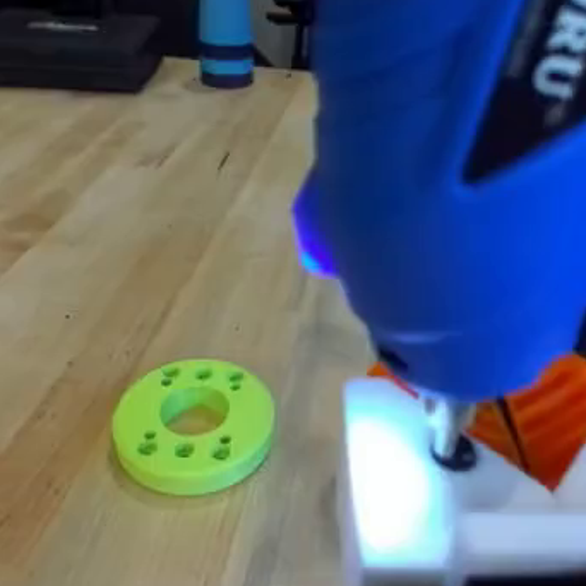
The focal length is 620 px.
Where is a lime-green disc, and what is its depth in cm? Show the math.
Location: (185, 465)
Edges: (113, 427), (273, 427)
Apparent size = 273 - 113 = 160 px
Real size: about 8.5 cm
Distance = focal length * real size / apparent size = 620 * 8.5 / 160 = 32.9 cm
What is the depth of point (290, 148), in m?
0.70
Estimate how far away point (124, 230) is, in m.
0.54
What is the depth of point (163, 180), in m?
0.62
